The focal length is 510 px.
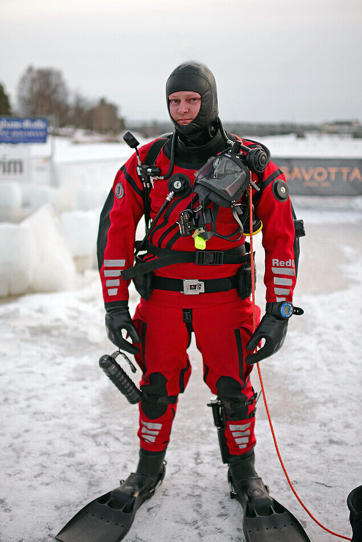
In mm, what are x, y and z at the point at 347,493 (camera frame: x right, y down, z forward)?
(807, 1079, 2452)

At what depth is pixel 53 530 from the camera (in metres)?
2.22

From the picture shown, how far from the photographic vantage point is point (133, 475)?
8.05 ft

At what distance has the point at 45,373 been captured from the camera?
12.4 feet

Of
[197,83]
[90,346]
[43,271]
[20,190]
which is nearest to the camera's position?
[197,83]

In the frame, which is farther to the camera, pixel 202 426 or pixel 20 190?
pixel 20 190

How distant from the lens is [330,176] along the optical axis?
36.9 feet

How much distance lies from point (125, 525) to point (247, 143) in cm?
179

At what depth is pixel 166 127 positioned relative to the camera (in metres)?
15.0

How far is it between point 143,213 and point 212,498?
4.70 feet

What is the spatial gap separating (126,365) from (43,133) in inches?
215

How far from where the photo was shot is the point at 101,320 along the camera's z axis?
16.1 ft

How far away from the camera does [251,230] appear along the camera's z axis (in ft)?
7.36

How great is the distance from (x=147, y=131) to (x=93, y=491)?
16.4 metres

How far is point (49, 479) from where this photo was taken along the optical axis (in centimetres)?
257

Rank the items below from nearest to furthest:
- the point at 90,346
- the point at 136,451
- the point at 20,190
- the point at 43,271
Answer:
the point at 136,451 < the point at 90,346 < the point at 43,271 < the point at 20,190

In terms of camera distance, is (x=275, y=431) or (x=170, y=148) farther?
(x=275, y=431)

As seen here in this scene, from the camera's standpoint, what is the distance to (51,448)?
2843 mm

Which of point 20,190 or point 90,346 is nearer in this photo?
point 90,346

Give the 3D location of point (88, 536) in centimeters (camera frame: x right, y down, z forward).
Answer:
(-40, 114, 216)

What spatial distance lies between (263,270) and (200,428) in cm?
357

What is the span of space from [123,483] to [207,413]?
98cm

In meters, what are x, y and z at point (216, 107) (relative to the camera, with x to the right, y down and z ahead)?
(0.16, -0.74, 2.28)
